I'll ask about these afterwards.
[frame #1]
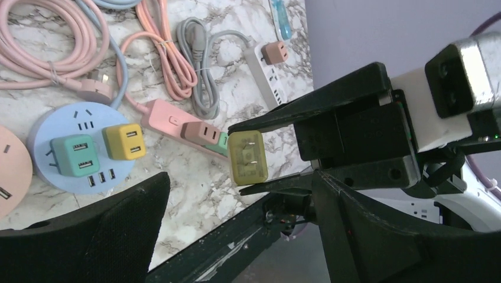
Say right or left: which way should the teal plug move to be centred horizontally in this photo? Right
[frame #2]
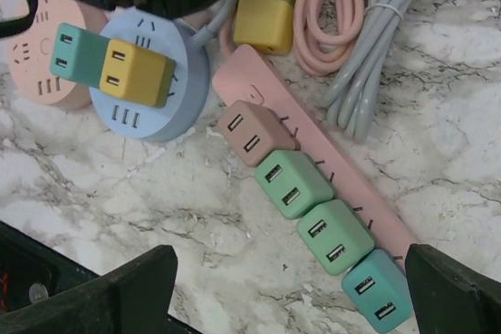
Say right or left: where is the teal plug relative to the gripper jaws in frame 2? Right
